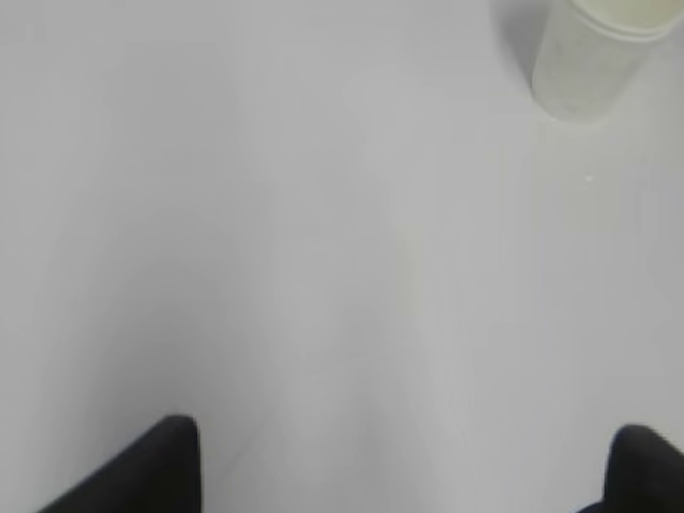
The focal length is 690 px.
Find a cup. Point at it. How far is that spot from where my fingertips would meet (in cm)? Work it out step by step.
Where the fingertips would meet: pixel (413, 460), depth ≈ 12.0 cm
Cup: pixel (619, 2), depth ≈ 35.9 cm
Ahead = object depth - fingertip depth = 35.9 - 12.0 = 23.9 cm
Right of the fingertips ≈ 11.0 cm
Down from the fingertips ≈ -17.0 cm
Straight-line distance = √(ahead² + right² + down²) = √(23.9² + 11.0² + (-17.0)²) = 31.3 cm
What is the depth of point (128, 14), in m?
0.448
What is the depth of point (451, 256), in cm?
38.1
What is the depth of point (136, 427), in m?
0.336
